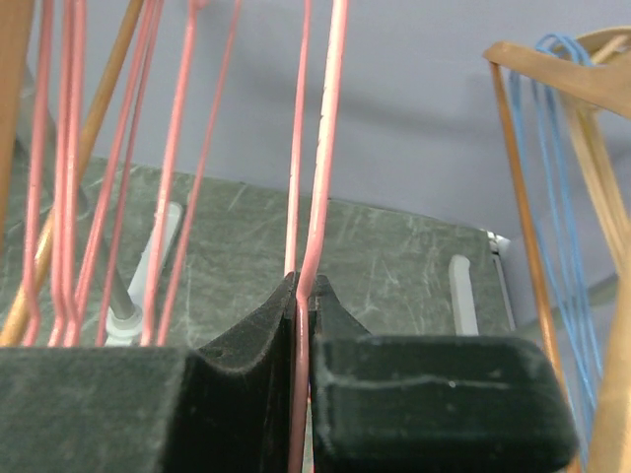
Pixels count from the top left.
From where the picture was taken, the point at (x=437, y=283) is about 67.3 centimeters away.
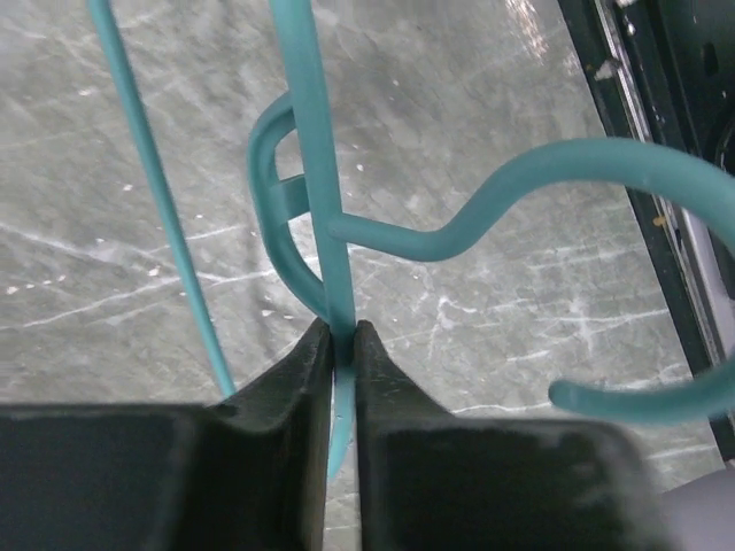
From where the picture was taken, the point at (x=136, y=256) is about 25.0 centimeters away.
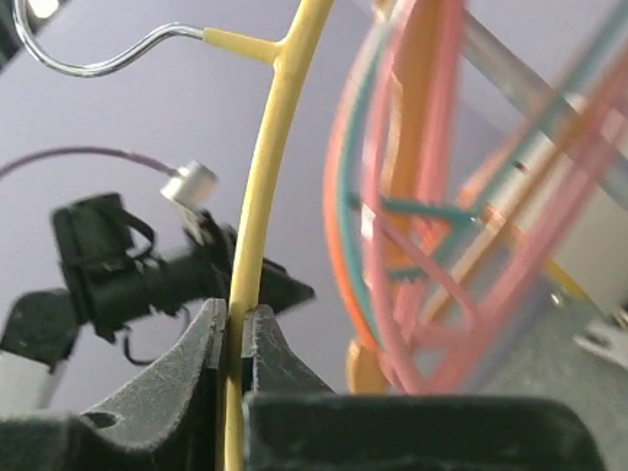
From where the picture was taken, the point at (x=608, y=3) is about 62.8 centimeters away.
